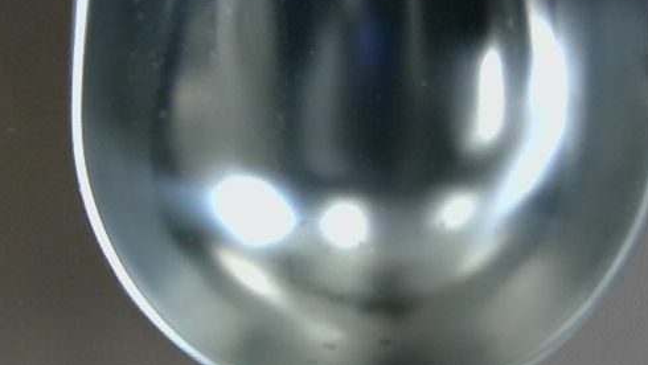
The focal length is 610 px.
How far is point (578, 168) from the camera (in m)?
0.128
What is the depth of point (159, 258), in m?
0.119
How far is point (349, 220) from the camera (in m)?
0.124
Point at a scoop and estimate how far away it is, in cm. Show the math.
Position in the image: (369, 119)
Endpoints: (87, 212), (646, 212)
Span in pixels = 646 − 87 = 559 px
Real span ≈ 11.7 cm
Distance from the camera = focal length × real span / span in pixels = 610 × 11.7 / 559 = 12.8 cm
